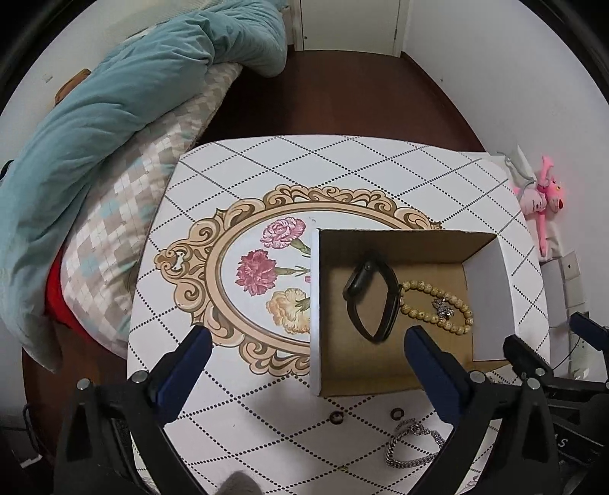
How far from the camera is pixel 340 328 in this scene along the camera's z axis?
0.693 feet

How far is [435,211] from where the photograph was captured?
0.845 ft

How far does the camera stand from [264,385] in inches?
7.68

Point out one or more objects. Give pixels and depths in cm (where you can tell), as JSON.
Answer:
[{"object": "floral medallion", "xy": [267, 267], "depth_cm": 23.9}, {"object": "teal duvet", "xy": [114, 114]}, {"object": "thick chain", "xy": [415, 446]}]

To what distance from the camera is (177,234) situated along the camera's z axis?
0.850 ft

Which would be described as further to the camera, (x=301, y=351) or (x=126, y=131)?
(x=126, y=131)

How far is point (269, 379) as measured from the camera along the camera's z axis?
0.647 feet

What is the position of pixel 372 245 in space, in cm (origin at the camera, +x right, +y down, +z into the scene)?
(5.5, -1.2, 19.1)

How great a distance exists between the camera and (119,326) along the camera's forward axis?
0.758ft

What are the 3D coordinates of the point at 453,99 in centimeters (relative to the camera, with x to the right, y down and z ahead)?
(87.2, -94.8, 93.6)

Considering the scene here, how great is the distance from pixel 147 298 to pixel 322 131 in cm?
99.2

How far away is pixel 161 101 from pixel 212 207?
0.868 feet

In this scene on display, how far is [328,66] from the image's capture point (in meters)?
1.262

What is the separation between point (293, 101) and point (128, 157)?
3.454 feet

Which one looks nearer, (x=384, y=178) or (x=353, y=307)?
(x=353, y=307)

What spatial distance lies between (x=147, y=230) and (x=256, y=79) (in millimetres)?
1476

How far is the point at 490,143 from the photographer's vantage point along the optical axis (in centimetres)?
73.7
